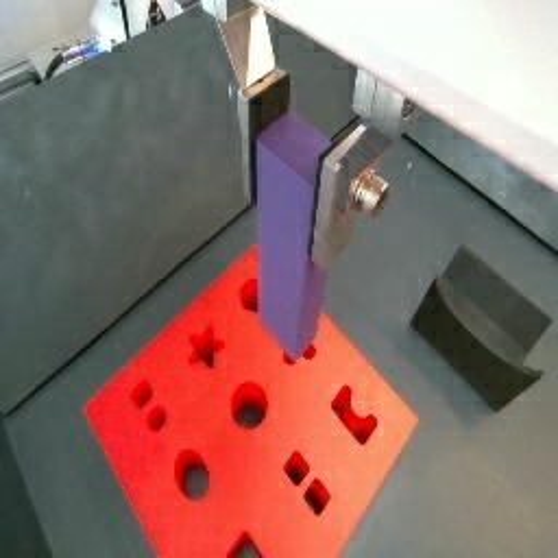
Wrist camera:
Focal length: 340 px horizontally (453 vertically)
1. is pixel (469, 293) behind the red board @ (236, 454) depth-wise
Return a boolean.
True
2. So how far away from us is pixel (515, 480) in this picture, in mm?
355 millimeters
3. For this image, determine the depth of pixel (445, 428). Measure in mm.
377 millimeters
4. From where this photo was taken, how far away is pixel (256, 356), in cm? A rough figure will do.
35 centimeters
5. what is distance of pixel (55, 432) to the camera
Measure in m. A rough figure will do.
0.36 meters
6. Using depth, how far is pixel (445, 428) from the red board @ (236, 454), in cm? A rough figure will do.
24 centimeters
